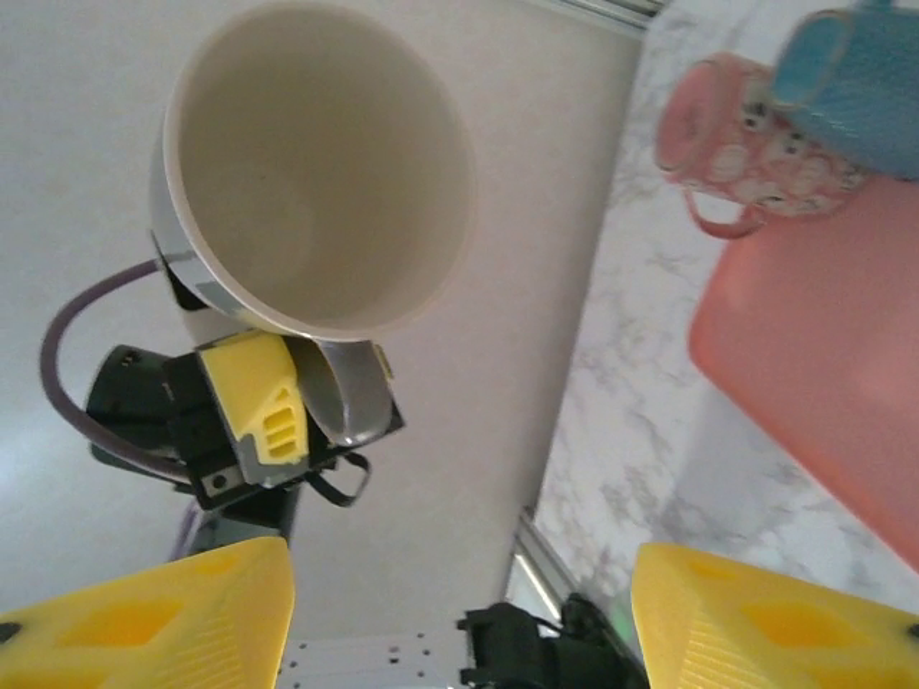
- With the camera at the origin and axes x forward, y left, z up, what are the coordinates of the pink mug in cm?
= (35.0, -16.7, 12.6)
